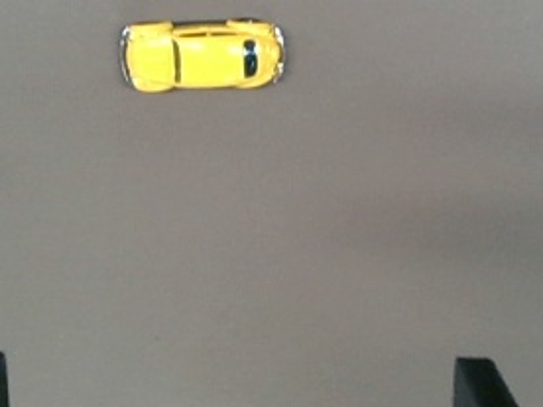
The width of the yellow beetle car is 4.5 cm.
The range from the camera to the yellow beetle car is 50.7 cm.
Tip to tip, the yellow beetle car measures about 11.1 cm.
